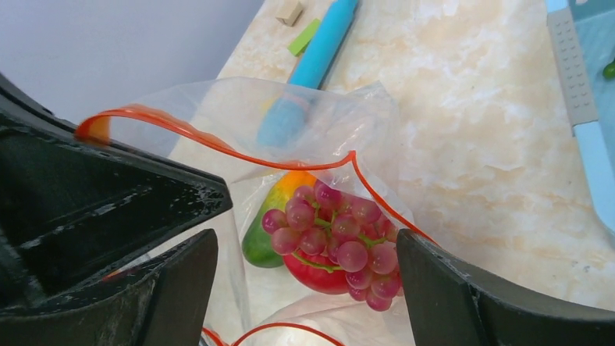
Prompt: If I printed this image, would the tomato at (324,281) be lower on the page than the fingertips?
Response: Yes.

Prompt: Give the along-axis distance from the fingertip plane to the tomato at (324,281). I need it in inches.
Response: 1.2 inches.

